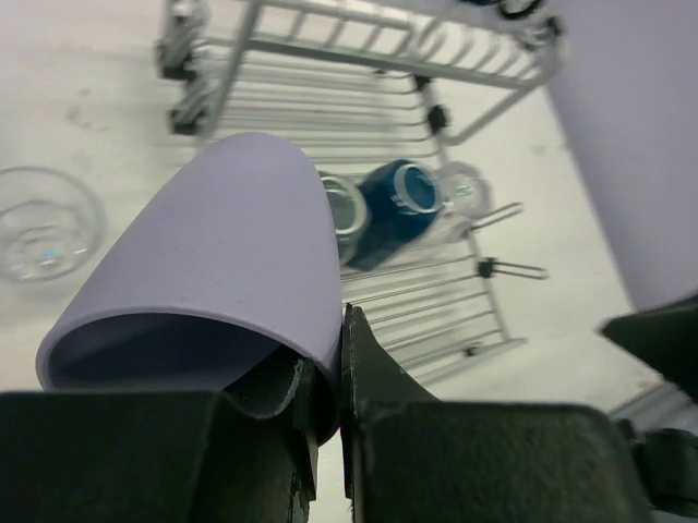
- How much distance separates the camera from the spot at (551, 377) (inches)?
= 24
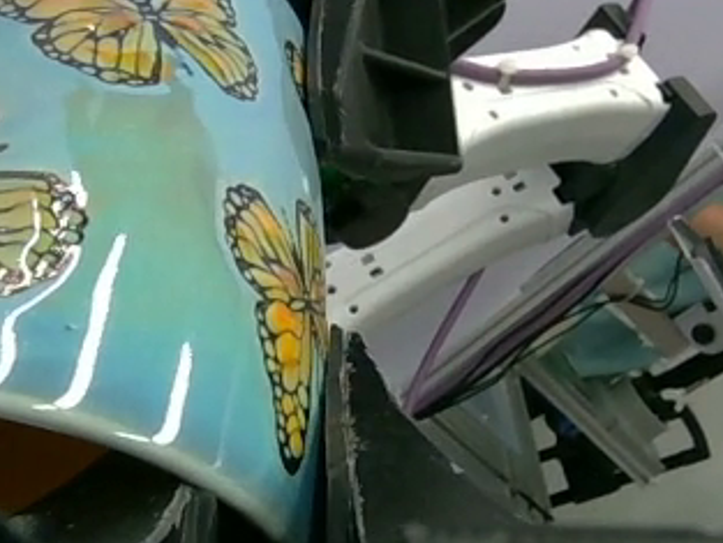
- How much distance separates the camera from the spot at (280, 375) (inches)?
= 4
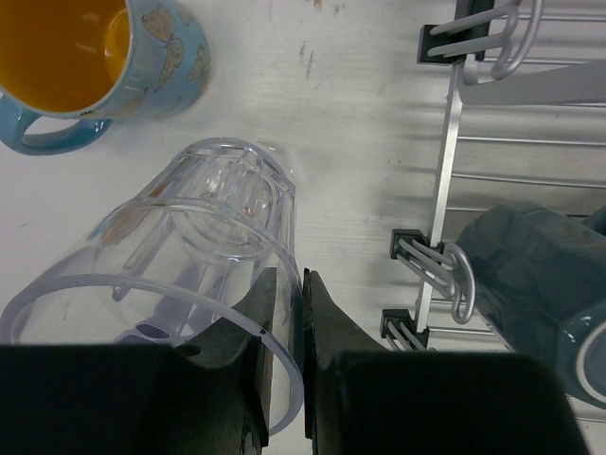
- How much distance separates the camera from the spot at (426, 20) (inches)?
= 10
